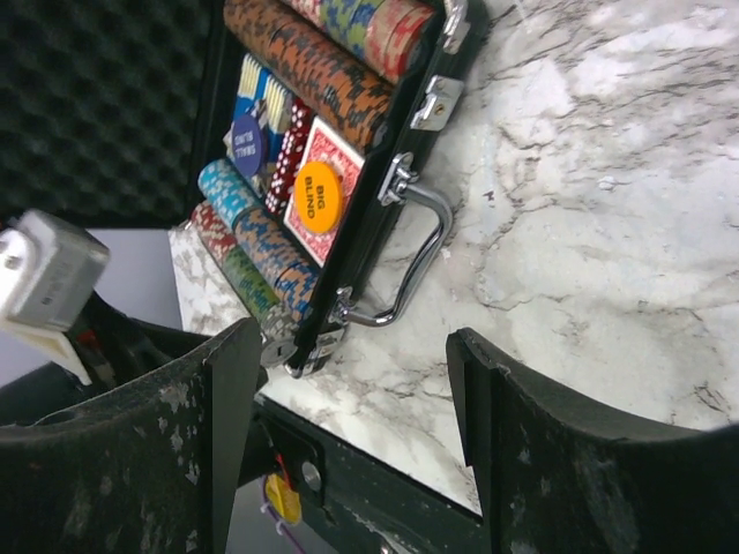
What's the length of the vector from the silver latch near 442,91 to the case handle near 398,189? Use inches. 2.2 inches
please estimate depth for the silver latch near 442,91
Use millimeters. 229 millimeters
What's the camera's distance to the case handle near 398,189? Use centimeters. 25.6 centimeters
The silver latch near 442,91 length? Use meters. 0.027 meters
